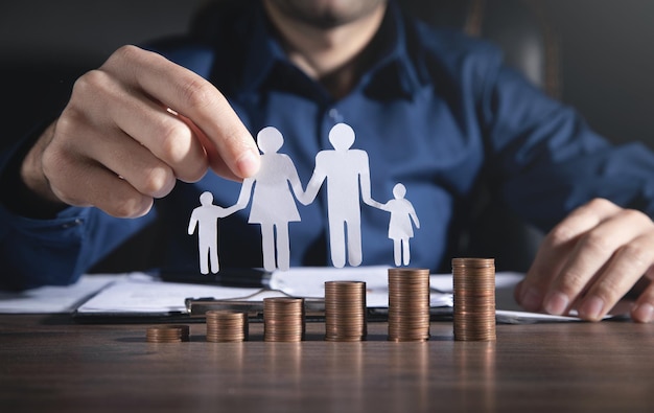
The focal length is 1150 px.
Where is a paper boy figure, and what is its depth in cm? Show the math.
Pixel: (208, 230)
Endpoints: (207, 273), (208, 191)
Apparent size = sqrt((208 - 207)^2 + (273 - 191)^2) = 82 px
Real size: about 3.7 cm
Distance from the camera = focal length * real size / apparent size = 1150 * 3.7 / 82 = 51.9 cm
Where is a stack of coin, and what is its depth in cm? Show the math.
Pixel: (474, 299)
Endpoints: (473, 258), (475, 340)
Apparent size = sqrt((475 - 473)^2 + (340 - 258)^2) = 82 px
Real size: about 3.6 cm
Distance from the camera = focal length * real size / apparent size = 1150 * 3.6 / 82 = 50.5 cm
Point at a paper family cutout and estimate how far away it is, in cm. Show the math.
Pixel: (284, 209)
Endpoints: (192, 213), (405, 192)
Apparent size = sqrt((405 - 192)^2 + (213 - 192)^2) = 214 px
Real size: about 9.7 cm
Distance from the camera = focal length * real size / apparent size = 1150 * 9.7 / 214 = 52.1 cm
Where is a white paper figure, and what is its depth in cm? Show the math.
Pixel: (273, 199)
Endpoints: (271, 127), (275, 268)
Apparent size = sqrt((275 - 271)^2 + (268 - 127)^2) = 141 px
Real size: about 6.4 cm
Distance from the camera = focal length * real size / apparent size = 1150 * 6.4 / 141 = 52.2 cm
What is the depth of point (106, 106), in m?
0.53
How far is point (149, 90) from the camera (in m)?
0.53
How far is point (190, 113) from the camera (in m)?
0.51
